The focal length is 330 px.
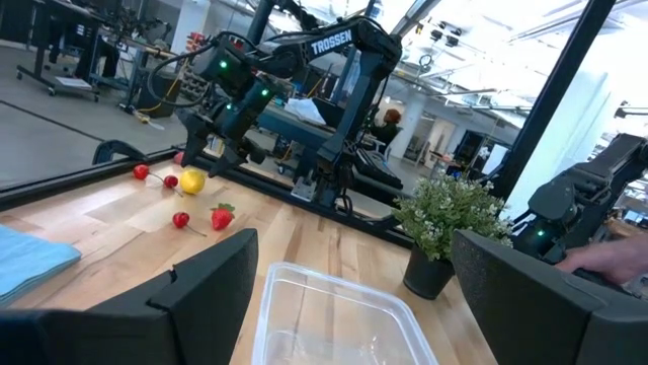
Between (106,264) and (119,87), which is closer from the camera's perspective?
(106,264)

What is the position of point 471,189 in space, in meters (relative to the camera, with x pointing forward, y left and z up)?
(0.495, -0.219, -0.005)

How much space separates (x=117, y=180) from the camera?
0.547 m

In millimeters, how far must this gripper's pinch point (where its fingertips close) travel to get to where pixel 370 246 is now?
600

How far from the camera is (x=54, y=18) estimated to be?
328.3 centimetres

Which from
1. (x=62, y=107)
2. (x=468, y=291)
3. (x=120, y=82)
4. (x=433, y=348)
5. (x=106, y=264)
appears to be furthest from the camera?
(x=120, y=82)

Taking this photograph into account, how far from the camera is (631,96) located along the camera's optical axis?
305.2cm

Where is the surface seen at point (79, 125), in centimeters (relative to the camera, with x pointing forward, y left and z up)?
(268.4, 204.8, 50.0)

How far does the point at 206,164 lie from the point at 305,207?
0.831 ft

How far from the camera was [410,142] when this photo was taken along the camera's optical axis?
4.568m

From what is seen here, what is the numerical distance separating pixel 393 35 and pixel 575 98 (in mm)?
3512

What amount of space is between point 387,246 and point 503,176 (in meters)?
0.302

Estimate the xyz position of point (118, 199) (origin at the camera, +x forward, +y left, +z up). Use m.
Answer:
(0.493, 0.315, -0.020)

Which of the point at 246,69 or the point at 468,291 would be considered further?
the point at 246,69

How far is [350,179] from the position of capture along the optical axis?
768 mm

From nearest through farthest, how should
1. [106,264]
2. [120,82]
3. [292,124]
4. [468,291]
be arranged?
[468,291] → [106,264] → [292,124] → [120,82]

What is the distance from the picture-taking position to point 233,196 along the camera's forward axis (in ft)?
2.215

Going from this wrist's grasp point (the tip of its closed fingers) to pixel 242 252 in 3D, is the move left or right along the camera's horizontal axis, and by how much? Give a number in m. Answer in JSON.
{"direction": "left", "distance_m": 0.033}

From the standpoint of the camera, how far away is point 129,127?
3122 millimetres

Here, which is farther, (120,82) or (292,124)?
(120,82)

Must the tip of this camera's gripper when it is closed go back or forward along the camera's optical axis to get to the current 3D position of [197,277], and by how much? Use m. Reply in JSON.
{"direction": "back", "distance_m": 0.040}

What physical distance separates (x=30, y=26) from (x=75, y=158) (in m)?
2.350

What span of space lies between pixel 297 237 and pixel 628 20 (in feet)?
13.210

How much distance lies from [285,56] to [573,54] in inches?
23.39

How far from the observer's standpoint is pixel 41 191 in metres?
0.422

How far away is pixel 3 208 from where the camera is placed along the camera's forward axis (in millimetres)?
372

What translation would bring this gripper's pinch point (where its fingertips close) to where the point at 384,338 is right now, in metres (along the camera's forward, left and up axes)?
(0.276, -0.057, -0.160)
